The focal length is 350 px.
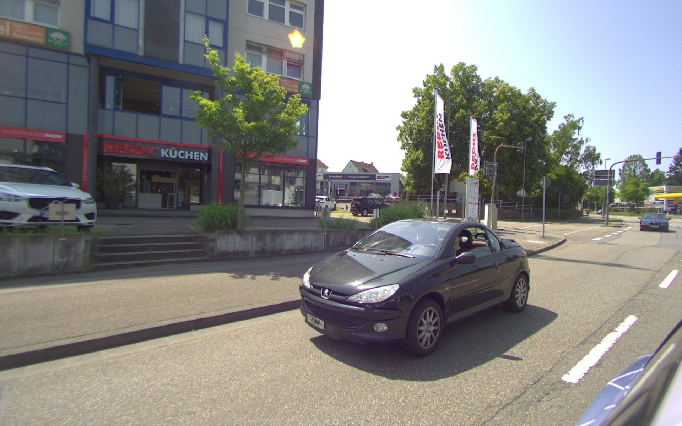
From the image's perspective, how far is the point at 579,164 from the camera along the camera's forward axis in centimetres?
5288

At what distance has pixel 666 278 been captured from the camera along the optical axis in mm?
7917

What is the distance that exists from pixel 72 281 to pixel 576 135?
62248 mm

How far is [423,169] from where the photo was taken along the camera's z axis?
4889 centimetres

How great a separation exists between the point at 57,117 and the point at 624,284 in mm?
21987

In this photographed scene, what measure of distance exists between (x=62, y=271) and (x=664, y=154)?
45.4 metres

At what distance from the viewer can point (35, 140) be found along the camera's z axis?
16.3 m

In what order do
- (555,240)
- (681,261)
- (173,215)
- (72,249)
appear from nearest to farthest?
(72,249), (681,261), (555,240), (173,215)

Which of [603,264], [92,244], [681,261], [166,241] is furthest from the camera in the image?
[681,261]

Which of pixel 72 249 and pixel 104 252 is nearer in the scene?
pixel 72 249

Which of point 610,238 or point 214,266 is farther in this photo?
point 610,238

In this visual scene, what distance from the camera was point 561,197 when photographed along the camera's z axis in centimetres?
4771

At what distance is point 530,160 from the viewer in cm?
4636

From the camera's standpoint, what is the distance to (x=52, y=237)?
683 centimetres

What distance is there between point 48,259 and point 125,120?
523 inches

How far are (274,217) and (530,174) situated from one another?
129ft

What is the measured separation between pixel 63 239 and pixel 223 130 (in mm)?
4167

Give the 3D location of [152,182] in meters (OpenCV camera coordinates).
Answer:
(-12.87, -1.81, 24.68)

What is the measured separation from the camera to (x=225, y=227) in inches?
433

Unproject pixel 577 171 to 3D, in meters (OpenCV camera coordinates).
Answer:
(41.90, -6.22, 61.21)

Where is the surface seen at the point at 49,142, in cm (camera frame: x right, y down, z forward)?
(-1347, -301, 1658)

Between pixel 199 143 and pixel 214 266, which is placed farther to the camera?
pixel 199 143

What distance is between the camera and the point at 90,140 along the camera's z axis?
52.8 feet
